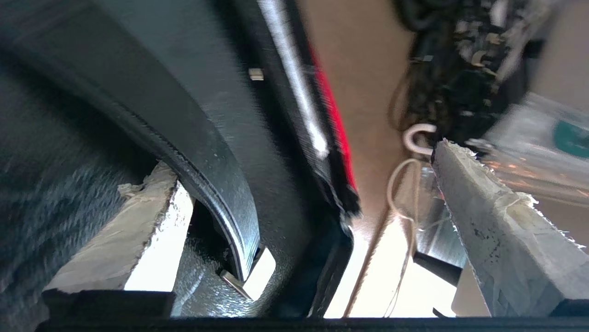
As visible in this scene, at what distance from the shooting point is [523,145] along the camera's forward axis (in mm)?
488

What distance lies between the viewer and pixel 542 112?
49.2cm

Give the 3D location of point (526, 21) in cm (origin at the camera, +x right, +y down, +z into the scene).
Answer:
(52.7, -33.0, 66.7)

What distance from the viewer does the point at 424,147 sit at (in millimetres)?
611

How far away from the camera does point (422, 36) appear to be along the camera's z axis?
52.4cm

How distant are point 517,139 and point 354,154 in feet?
0.915

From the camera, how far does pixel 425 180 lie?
68.0cm

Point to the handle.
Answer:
[202, 157]

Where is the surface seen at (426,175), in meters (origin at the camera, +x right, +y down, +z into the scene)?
(0.296, 0.022, 0.669)

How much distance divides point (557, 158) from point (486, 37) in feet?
0.941

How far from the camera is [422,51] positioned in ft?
1.715

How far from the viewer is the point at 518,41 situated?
67.6 cm

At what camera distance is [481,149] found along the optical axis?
0.522m
